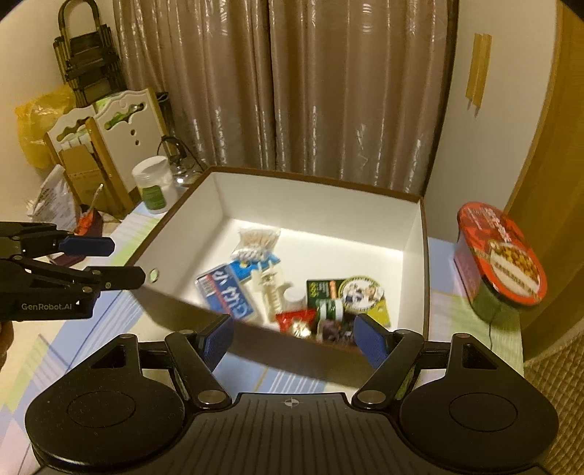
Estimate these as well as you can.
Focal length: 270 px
Query: What distance is point (375, 91) from the camera at?
Result: 100.9 cm
Query: Taking 70 cm as the threshold, is the red-lidded instant noodle bowl seen at (504, 256) beyond it from the camera?
Result: no
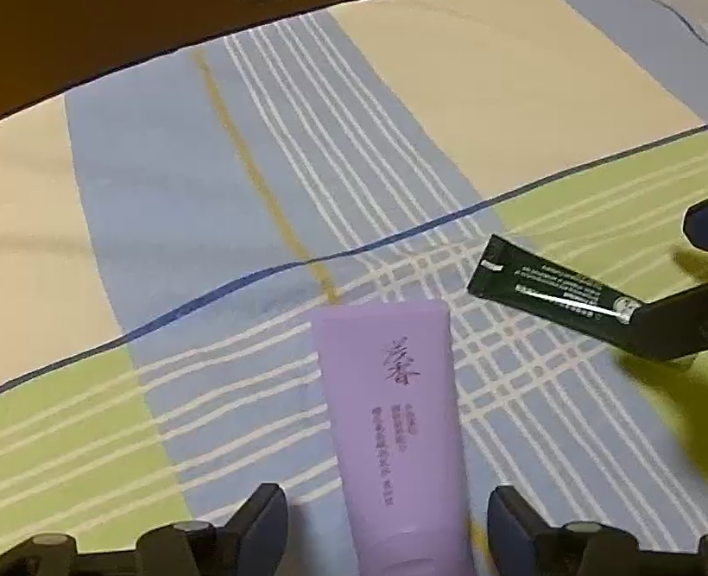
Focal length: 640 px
Query: What distance is point (287, 456) from the camera at?
Result: 18.2 cm
Query: Taking 13 cm as the threshold, is point (642, 275) beyond it from the camera?
Result: yes
